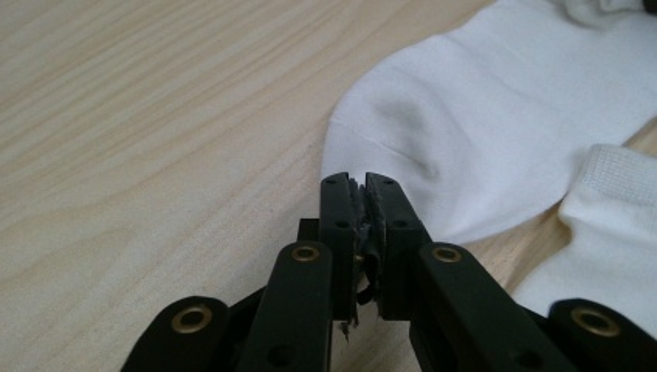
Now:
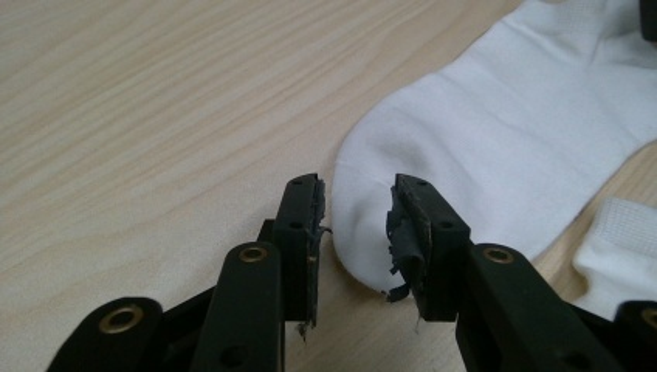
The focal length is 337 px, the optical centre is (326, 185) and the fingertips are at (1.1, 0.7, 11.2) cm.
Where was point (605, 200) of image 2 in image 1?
[594, 148]
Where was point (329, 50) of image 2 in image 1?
[305, 17]
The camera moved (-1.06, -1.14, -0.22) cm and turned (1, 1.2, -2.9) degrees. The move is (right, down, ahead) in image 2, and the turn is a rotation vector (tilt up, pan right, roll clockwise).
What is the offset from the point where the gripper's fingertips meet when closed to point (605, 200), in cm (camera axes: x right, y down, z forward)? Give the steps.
Same point in image 1: (594, 148)
Lens distortion: small
With the camera's turn undone = (594, 148) rotated by (-1, -1.2, 2.9) degrees = (584, 168)
Parallax in y = 168 - 200 = -32 px
Pixels from centre = 168 - 185 = -17 px
Depth = (focal length * move down - pixels from centre * move ahead) / parallax = (337 * (-1.14) - (-17) * (-0.22)) / (-32) = (-384.18 - 3.74) / (-32) = -387.92 / (-32) = 12.1 cm
Right of the camera = (x - centre x) * depth / focal length = (605 - 326) * 12.1 / 337 = 10.0 cm
Down from the camera = (y - centre y) * depth / focal length = (200 - 185) * 12.1 / 337 = 0.5 cm
From the fingertips = (right, down, depth) - fingertips = (10.0, 0.5, 12.1) - (1.1, 0.7, 11.2) = (8.9, -0.2, 0.9) cm
Would closing now pinch that exact spot? no
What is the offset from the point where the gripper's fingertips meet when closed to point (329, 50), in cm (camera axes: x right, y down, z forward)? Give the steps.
Same point in image 1: (305, 17)
Lens distortion: small
With the camera's turn undone = (305, 17) rotated by (-1, -1.2, 2.9) degrees = (306, 23)
Parallax in y = 23 - 50 = -27 px
Pixels from centre = 23 - 185 = -162 px
Depth = (focal length * move down - pixels from centre * move ahead) / parallax = (337 * (-1.14) - (-162) * (-0.22)) / (-27) = (-384.18 - 35.64) / (-27) = -419.82 / (-27) = 15.5 cm
Right of the camera = (x - centre x) * depth / focal length = (329 - 326) * 15.5 / 337 = 0.1 cm
Down from the camera = (y - centre y) * depth / focal length = (50 - 185) * 15.5 / 337 = -6.2 cm
From the fingertips = (right, down, depth) - fingertips = (0.1, -6.2, 15.5) - (1.1, 0.7, 11.2) = (-1.0, -6.9, 4.3) cm
Would closing now pinch that exact spot? no
